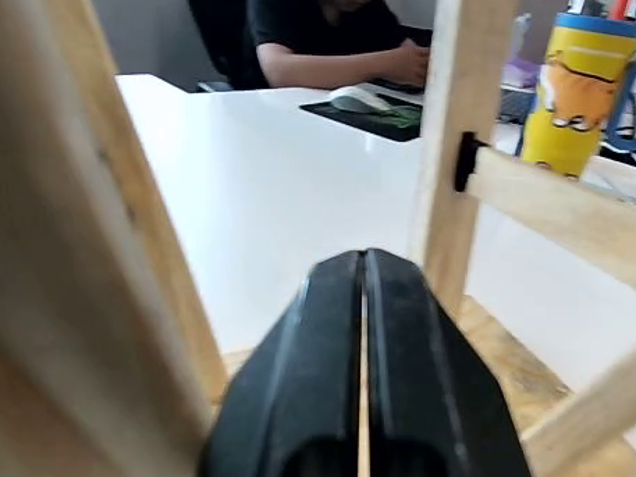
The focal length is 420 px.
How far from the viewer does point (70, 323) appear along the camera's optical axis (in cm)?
6.6

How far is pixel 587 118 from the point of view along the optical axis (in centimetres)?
42.9

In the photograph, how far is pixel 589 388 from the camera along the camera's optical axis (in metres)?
0.127

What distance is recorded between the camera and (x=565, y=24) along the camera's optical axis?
1.385ft

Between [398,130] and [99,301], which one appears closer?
[99,301]

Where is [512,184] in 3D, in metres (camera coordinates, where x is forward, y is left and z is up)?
(0.152, -0.072, 0.020)

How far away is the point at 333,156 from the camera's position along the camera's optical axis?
1.931 feet

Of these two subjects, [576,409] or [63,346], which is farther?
[576,409]

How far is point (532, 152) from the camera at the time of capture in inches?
18.94

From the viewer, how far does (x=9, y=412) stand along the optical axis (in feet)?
0.225

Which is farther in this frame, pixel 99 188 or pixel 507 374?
pixel 507 374

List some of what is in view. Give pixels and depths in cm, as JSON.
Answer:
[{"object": "legs", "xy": [457, 103], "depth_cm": 16.0}]

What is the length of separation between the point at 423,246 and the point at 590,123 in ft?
1.190

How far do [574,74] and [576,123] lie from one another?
1.95 inches

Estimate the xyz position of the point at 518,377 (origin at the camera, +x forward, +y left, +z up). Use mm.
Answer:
(233, -115, -80)

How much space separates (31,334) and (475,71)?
15.8cm

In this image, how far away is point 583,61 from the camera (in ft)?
1.348

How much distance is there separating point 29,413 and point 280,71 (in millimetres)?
953
